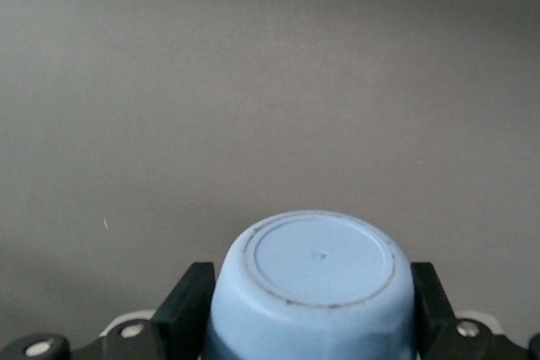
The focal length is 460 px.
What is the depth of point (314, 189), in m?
0.41
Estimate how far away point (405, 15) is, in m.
0.39
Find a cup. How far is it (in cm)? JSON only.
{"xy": [310, 328], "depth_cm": 11.0}
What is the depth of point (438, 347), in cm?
10.4
